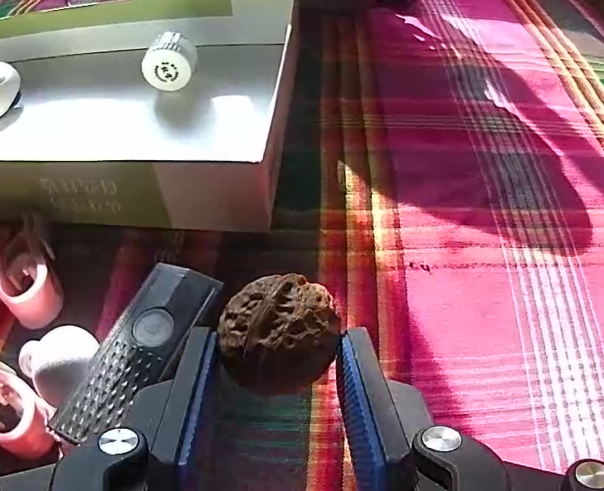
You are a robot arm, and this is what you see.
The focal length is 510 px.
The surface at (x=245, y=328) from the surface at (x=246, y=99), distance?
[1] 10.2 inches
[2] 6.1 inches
2

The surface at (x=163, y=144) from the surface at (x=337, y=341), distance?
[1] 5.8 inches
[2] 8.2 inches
1

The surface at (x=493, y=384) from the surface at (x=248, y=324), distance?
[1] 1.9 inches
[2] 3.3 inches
2

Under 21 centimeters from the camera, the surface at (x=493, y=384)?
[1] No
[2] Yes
2

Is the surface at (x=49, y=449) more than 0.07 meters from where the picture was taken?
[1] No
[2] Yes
2

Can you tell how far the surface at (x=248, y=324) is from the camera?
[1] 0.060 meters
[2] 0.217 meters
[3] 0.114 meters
3

